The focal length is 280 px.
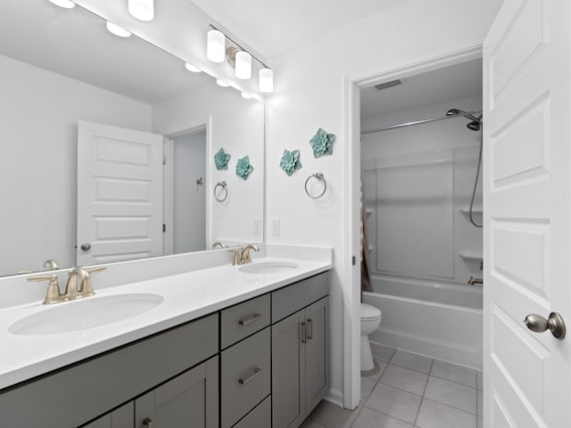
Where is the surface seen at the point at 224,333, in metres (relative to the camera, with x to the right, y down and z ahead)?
(-0.22, 0.44, 1.03)

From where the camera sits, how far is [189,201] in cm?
167

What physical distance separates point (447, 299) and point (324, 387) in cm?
183

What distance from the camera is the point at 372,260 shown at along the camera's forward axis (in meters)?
3.40

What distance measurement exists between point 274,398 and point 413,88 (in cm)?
266

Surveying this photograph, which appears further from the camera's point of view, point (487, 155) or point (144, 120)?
point (144, 120)

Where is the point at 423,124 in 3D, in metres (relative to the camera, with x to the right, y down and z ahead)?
(1.52, -0.97, 3.00)

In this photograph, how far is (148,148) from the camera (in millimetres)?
1436

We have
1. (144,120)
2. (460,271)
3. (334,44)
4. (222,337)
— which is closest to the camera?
(222,337)

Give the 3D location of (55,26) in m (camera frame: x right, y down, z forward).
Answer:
(-0.92, -0.75, 1.15)

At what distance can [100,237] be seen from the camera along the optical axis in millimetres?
1262

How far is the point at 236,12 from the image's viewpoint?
1654 millimetres

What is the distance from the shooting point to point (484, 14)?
1.29 meters

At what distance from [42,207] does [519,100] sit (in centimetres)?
173

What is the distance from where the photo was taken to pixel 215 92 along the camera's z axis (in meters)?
1.80

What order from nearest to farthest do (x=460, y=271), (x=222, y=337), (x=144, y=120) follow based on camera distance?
(x=222, y=337), (x=144, y=120), (x=460, y=271)

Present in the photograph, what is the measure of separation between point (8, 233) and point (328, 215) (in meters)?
1.46

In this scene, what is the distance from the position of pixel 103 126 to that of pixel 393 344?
260 cm

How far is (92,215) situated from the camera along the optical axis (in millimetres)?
1242

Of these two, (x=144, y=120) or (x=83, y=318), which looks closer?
(x=83, y=318)

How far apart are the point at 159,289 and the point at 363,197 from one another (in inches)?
89.7

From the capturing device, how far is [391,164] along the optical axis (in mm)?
3194

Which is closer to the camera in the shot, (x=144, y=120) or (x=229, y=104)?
(x=144, y=120)
